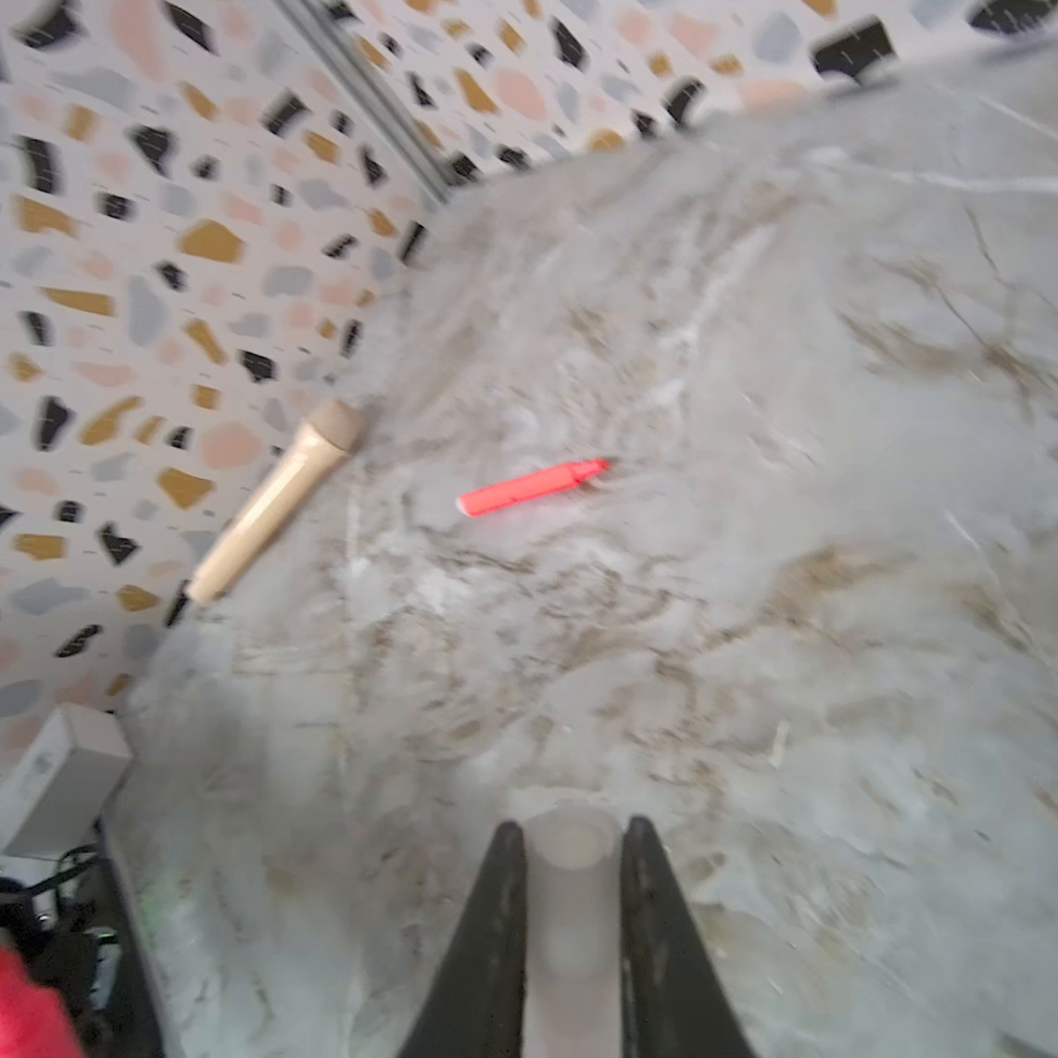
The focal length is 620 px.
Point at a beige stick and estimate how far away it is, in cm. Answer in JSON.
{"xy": [324, 442], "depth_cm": 57.5}
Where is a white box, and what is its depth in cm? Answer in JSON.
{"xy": [59, 786], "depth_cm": 53.1}
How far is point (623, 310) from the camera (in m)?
0.47
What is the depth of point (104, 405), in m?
0.64
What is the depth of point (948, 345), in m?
0.30
